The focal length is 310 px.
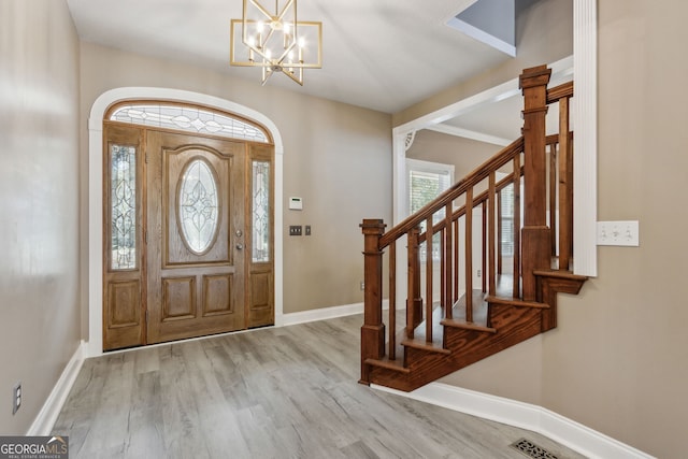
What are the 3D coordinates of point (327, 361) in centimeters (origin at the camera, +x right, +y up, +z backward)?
(-15, -116, -267)

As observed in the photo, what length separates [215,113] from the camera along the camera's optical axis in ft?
11.2

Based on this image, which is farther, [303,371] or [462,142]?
[462,142]

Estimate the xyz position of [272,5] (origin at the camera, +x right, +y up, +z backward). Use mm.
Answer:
(-554, 1734, -2367)

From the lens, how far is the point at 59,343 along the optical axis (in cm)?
208

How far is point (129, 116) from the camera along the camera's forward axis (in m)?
2.98

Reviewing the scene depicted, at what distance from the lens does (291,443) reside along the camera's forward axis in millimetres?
1641

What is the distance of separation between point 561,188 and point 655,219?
408 mm

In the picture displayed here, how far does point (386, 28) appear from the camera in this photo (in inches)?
103

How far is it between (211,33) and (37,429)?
3023 mm

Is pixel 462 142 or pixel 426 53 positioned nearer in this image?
pixel 426 53

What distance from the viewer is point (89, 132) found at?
277 cm

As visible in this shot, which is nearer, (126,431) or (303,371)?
(126,431)

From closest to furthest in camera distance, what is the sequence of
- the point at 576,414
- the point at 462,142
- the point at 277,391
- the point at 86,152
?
the point at 576,414
the point at 277,391
the point at 86,152
the point at 462,142

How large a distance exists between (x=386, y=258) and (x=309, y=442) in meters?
3.51

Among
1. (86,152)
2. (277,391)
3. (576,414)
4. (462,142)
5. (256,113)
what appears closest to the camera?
(576,414)

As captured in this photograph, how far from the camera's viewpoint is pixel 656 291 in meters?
1.36

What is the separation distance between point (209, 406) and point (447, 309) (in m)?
1.68

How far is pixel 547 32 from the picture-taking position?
2723mm

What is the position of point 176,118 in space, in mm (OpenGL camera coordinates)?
(-1752, 1161, -3199)

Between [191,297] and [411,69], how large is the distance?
3.37 m

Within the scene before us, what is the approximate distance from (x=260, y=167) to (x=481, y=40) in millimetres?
2576

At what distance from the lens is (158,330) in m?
3.05
